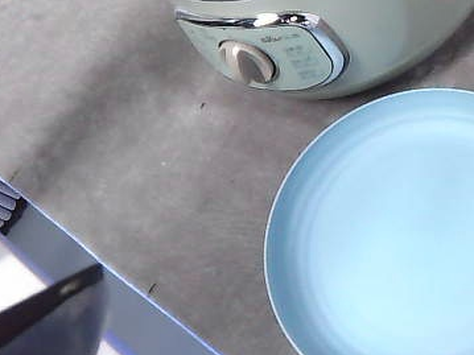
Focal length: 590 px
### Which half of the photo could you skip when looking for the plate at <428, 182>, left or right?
left

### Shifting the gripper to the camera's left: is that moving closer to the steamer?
no

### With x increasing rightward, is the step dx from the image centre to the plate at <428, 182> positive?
yes

